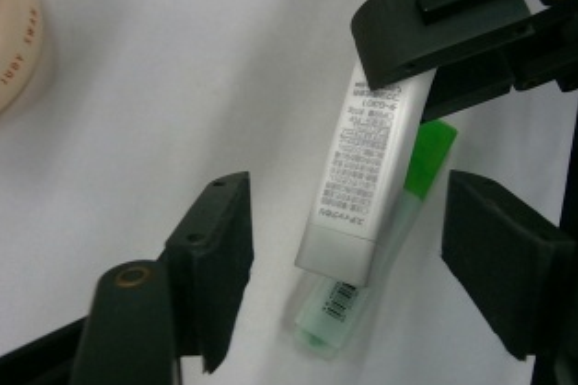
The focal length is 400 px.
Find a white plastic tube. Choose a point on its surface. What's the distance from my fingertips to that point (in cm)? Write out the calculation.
Where the fingertips would meet: pixel (350, 200), depth ≈ 11.4 cm
White plastic tube: pixel (361, 185), depth ≈ 10.2 cm
Forward = object depth − fingertip depth = 10.2 − 11.4 = -1.2 cm
Right of the fingertips ≈ 0.2 cm
Down from the fingertips ≈ -0.5 cm
Straight-line distance = √(forward² + right² + down²) = √((-1.2)² + 0.2² + (-0.5)²) = 1.3 cm
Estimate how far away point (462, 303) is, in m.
0.19
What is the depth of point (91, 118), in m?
0.19
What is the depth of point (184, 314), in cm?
7.0
